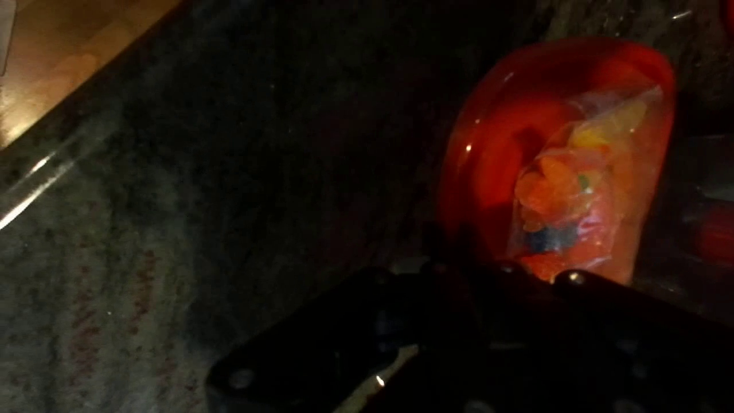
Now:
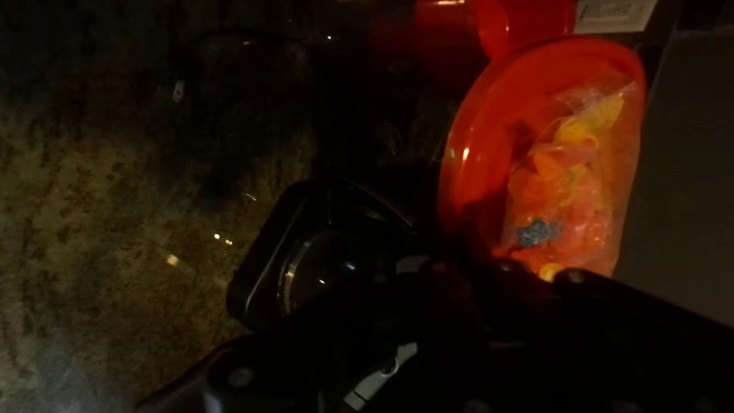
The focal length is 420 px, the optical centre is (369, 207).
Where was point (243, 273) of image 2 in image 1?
out of view
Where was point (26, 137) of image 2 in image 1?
hidden
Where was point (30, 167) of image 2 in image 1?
hidden
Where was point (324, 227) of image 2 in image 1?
out of view
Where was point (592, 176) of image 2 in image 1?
moved
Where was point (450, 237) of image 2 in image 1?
on the gripper
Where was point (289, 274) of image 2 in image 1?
out of view
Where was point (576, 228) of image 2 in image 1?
moved
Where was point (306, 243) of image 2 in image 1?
out of view
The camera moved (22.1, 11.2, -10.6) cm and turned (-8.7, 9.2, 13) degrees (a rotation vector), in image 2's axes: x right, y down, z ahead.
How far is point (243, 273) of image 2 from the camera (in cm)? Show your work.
Match in image 1: out of view, so can't triangulate
Depth by eye ≈ 50.6 cm
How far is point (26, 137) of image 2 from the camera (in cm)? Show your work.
Match in image 1: hidden, so can't triangulate
Depth by eye ≈ 34.5 cm
